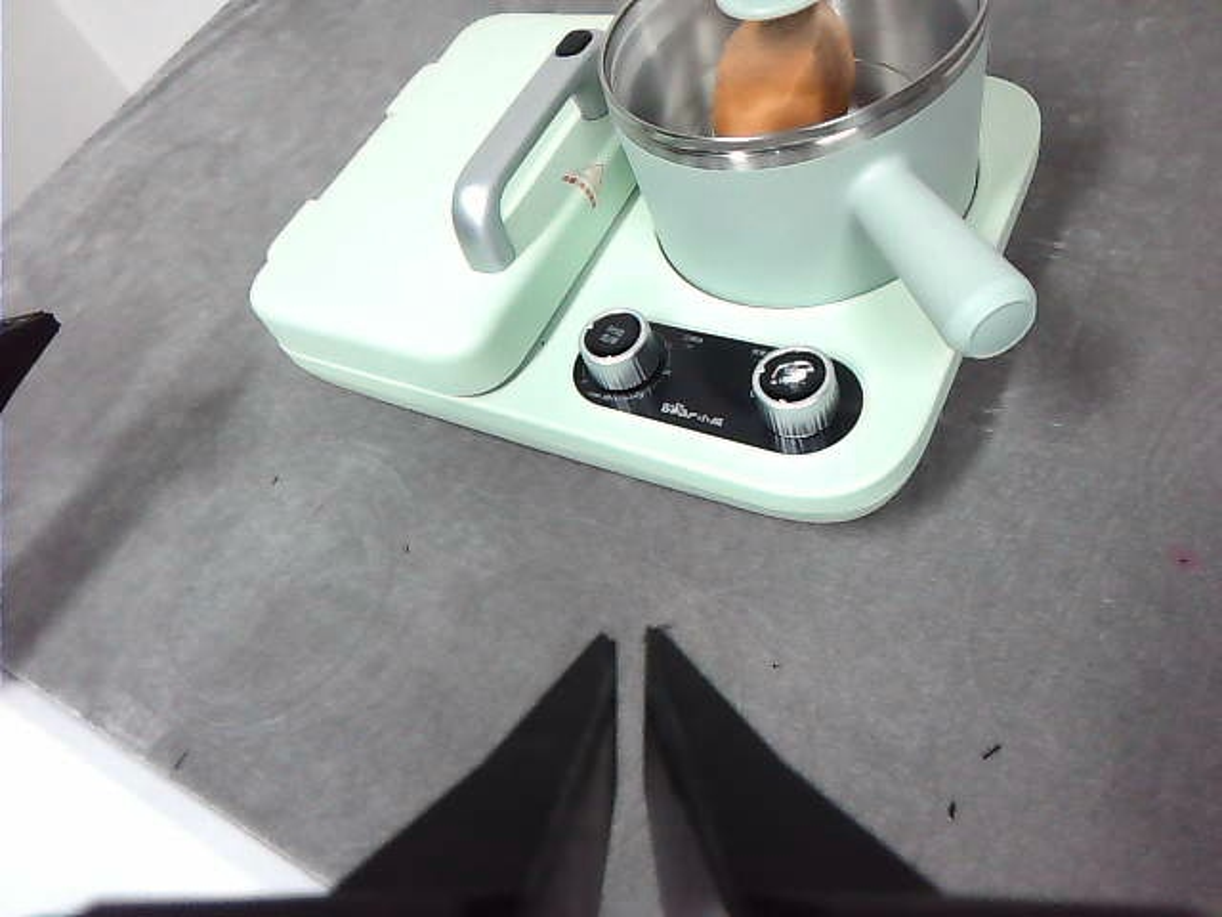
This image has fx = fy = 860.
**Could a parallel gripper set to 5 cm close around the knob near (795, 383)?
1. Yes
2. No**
1.

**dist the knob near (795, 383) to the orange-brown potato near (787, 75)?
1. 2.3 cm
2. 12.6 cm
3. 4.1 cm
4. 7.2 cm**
2.

